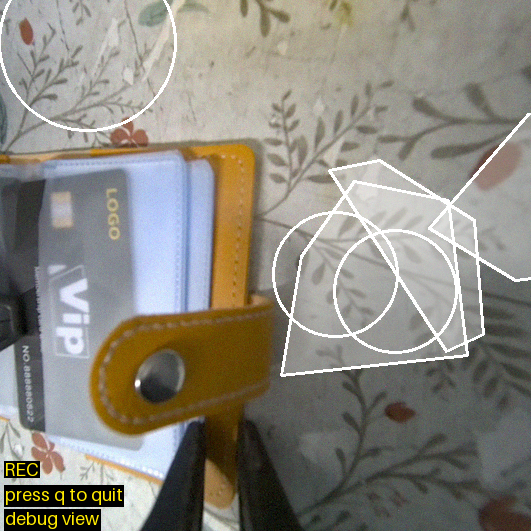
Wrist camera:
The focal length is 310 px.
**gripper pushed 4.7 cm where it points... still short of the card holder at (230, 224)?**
No.

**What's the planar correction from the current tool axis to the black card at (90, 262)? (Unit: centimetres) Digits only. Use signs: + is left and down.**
+4.2, -4.3

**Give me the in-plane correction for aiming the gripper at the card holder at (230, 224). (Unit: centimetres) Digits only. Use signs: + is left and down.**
-0.3, -5.7

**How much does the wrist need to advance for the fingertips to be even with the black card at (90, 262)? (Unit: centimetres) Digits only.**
2.9

